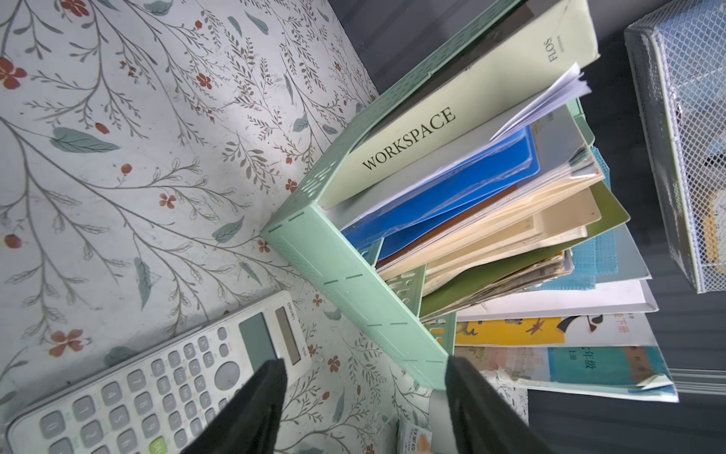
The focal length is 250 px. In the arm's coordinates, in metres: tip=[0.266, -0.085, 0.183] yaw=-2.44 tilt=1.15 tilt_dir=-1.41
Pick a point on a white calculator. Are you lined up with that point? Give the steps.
White calculator: at (156, 373)
Spot straight below the gripper: (204, 360)
Offset right in the image ≈ -0.026 m
Offset up in the image ≈ -0.006 m
Image right, in the arm's axes = (cos(yaw), sin(yaw)) = (cos(-2.44), sin(-2.44)) = (-0.764, -0.645)
Image up, in the arm's axes = (-sin(yaw), cos(yaw)) = (0.645, -0.764)
Move = offset right * image right + offset up * image up = -0.026 * (-0.764, -0.645) + (-0.006) * (0.645, -0.764) = (0.016, 0.021) m
Target = tip + move = (0.266, -0.085) + (0.016, 0.021) = (0.282, -0.064) m
Distance to move = sqrt(0.016^2 + 0.021^2) = 0.026 m
Lined up (within 0.02 m)? 0.026 >= 0.02, so no
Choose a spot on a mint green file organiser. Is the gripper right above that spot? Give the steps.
Mint green file organiser: at (353, 282)
Spot straight below the gripper: (204, 360)
Offset right in the image ≈ 0.109 m
Offset up in the image ≈ 0.065 m
Image right, in the arm's axes = (cos(yaw), sin(yaw)) = (cos(-2.44), sin(-2.44)) = (-0.764, -0.645)
Image up, in the arm's axes = (-sin(yaw), cos(yaw)) = (0.645, -0.764)
Move = offset right * image right + offset up * image up = 0.109 * (-0.764, -0.645) + 0.065 * (0.645, -0.764) = (-0.041, -0.120) m
Target = tip + move = (0.266, -0.085) + (-0.041, -0.120) = (0.225, -0.205) m
Distance to move = sqrt((-0.041)^2 + (-0.120)^2) = 0.127 m
Lined up (within 0.02 m)? 0.127 >= 0.02, so no
